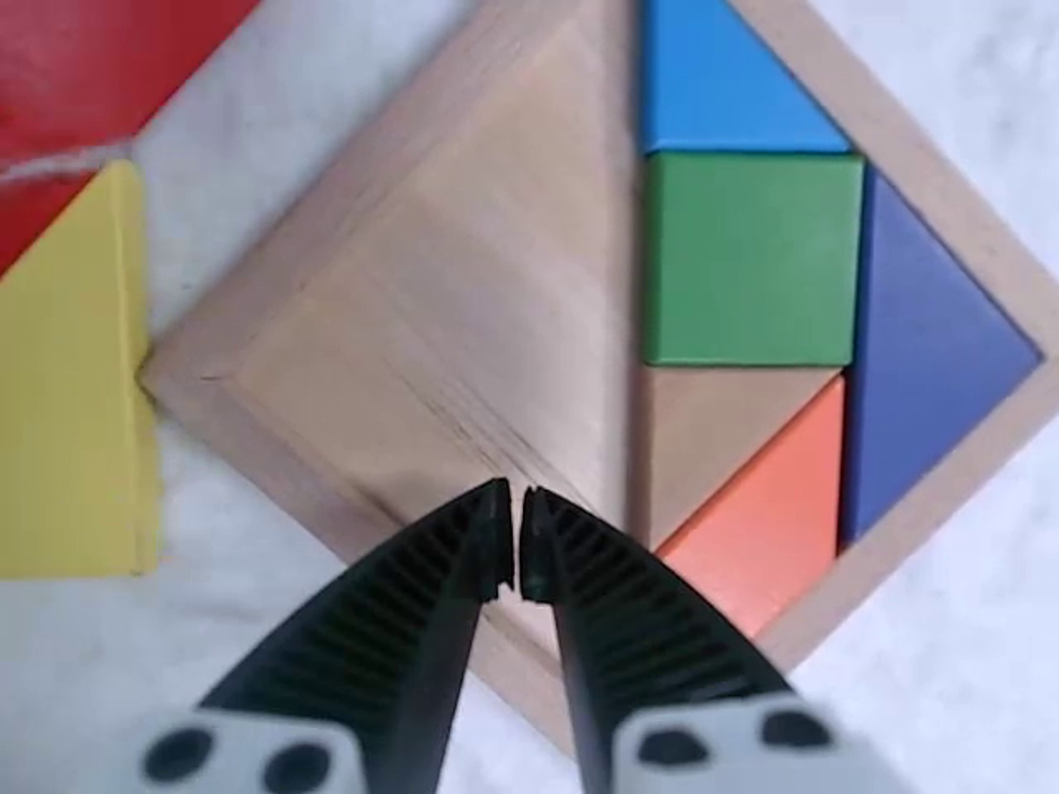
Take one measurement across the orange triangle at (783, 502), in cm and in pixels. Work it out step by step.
Physical size ≈ 2.4 cm
Edge pixels: (747, 463), (834, 557)
Apparent size = √((834 − 747)² + (557 − 463)²) = 128 px
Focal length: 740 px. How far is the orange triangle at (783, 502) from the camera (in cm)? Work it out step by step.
Distance = focal length × physical size / apparent size = 740 × 2.4 / 128 = 13.9 cm
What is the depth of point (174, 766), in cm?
6.8
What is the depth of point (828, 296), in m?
0.13
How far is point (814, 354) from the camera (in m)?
0.13
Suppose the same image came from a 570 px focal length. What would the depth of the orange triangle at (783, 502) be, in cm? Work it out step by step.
Distance = focal length × physical size / apparent size = 570 × 2.4 / 128 = 10.7 cm
